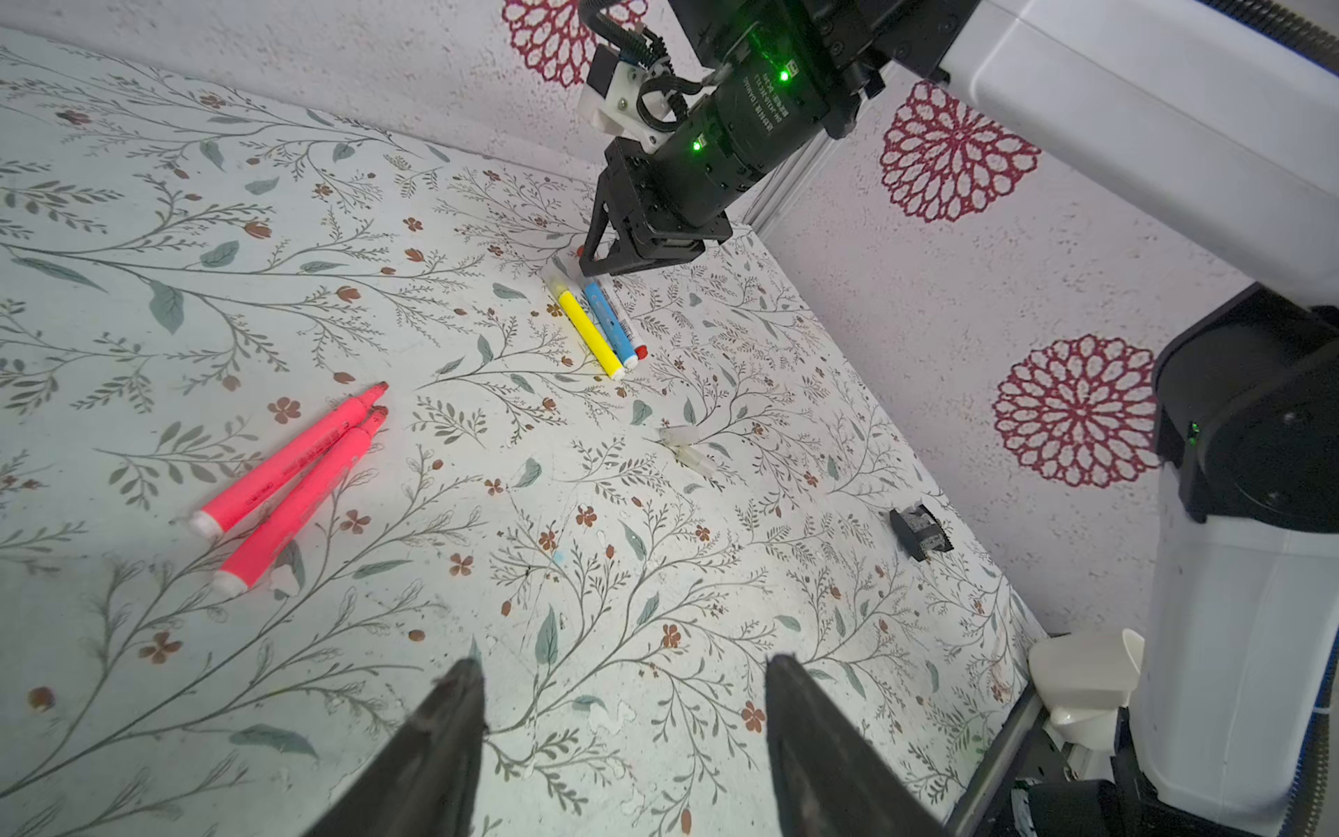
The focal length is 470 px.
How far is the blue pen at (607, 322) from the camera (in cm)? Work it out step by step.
Actual size: about 9.9 cm
Edge pixels: (587, 284), (633, 368)
Size in pixels = sqrt((633 - 587)^2 + (368 - 284)^2) = 96 px
Depth = focal length * actual size / size in pixels = 470 * 9.9 / 96 = 48.5 cm
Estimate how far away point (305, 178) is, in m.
0.391
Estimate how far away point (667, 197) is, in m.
0.312
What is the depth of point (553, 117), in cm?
60.0
